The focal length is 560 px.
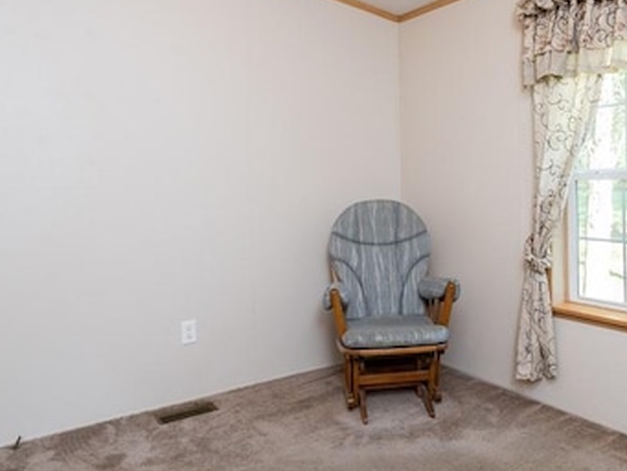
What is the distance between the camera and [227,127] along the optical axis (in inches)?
124

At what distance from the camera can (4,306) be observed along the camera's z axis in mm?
2698

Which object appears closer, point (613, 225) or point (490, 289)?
point (613, 225)

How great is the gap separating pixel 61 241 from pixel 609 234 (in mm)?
2564

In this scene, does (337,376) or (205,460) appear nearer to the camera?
(205,460)

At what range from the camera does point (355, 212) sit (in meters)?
3.30

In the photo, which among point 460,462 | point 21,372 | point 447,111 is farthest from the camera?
point 447,111

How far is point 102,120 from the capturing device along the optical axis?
9.35 ft

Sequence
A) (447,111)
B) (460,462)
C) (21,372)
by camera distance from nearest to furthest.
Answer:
(460,462) < (21,372) < (447,111)

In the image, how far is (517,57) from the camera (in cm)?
280

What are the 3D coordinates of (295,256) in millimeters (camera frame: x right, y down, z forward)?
(-90, 118, 3433)

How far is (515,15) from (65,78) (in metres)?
2.22

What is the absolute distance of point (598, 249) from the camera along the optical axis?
8.53 ft

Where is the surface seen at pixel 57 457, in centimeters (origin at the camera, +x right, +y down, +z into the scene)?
(-102, 90, 259)

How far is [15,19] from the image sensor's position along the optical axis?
2.64 m

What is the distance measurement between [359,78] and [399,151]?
1.85 feet

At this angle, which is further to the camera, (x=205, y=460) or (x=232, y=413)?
(x=232, y=413)

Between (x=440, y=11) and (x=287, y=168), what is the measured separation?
1346 mm

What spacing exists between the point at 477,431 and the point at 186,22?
97.7 inches

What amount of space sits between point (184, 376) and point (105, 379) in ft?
1.23

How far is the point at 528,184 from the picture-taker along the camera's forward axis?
9.16ft

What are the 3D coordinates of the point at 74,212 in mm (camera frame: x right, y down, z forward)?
(-1079, -118, 2821)

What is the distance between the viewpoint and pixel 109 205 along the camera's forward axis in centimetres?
289
